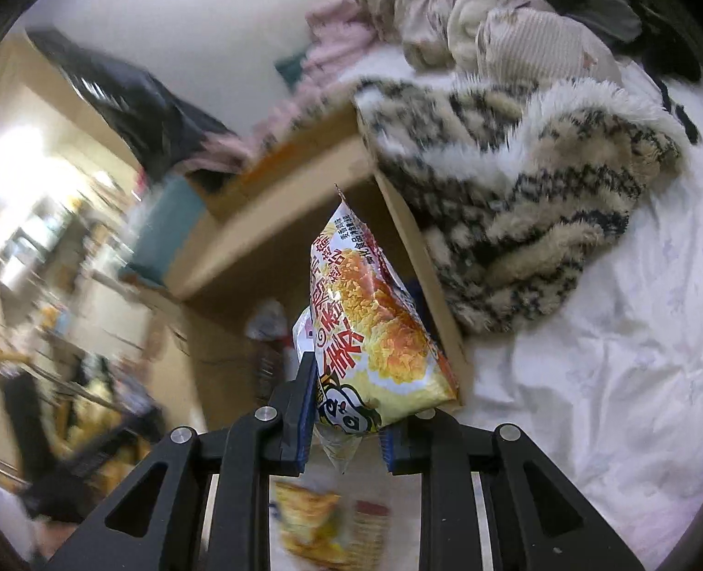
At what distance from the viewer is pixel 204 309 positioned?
33.2 centimetres

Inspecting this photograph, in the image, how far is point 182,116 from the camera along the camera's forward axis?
71.6 centimetres

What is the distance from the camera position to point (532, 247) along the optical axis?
0.187 m

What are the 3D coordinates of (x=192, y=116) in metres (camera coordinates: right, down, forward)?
(-0.551, -0.593, 0.746)

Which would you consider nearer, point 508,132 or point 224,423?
point 508,132

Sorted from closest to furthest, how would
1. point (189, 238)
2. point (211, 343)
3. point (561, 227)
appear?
point (561, 227) → point (211, 343) → point (189, 238)

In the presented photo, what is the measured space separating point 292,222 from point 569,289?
0.243 meters

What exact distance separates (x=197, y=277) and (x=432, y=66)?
2.352 ft

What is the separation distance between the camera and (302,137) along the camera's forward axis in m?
0.341

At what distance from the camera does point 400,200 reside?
0.232 metres

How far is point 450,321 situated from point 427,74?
2.236 ft

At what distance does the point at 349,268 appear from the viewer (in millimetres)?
99

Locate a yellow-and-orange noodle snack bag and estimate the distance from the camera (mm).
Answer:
[380, 331], 79 mm

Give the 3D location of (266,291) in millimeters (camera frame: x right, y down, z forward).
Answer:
(-110, 8, 359)

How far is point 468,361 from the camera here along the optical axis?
234 millimetres

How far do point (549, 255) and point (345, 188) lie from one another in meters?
0.168

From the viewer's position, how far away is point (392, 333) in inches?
3.04

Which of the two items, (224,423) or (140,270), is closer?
(224,423)
